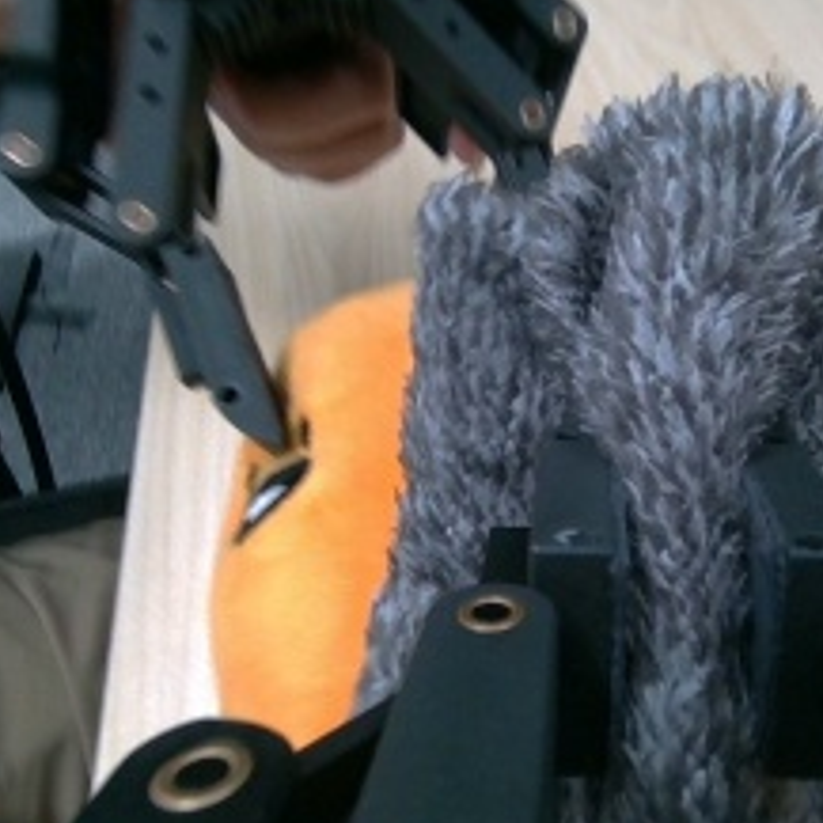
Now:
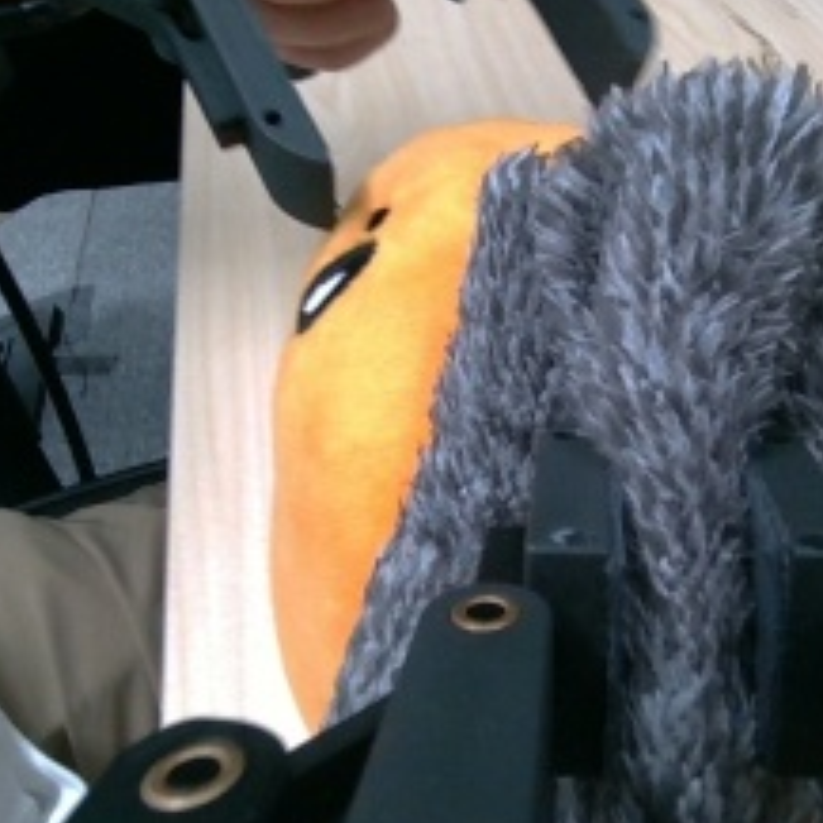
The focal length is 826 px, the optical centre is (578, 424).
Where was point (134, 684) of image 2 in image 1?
[65, 757]
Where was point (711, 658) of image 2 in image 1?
moved
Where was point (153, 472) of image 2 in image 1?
[113, 496]
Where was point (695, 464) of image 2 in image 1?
moved
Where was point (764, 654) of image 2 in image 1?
on the gripper
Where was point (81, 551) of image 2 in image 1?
[23, 603]
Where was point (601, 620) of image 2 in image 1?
on the gripper
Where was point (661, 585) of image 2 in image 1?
moved
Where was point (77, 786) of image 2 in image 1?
out of view
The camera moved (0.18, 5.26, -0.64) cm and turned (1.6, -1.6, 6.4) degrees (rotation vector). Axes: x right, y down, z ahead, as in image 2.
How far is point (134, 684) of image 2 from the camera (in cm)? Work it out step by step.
Same point in image 1: (65, 757)
Lens distortion: small
Without the rotation = (65, 757) rotated by (-1.6, 1.6, -6.4) degrees = (131, 832)
Parallax in y = 832 - 684 = 148 px
Pixels from centre = 832 - 424 = 408 px
Depth = (focal length * move down - pixels from centre * move ahead) / parallax = (826 * 5.26 - 408 * (-0.64)) / 148 = (4344.76 - (-261.12)) / 148 = 4605.88 / 148 = 31.1 cm
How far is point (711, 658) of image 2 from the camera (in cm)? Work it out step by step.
Same point in image 1: it moved, so can't triangulate
Estimated depth: about 7.9 cm
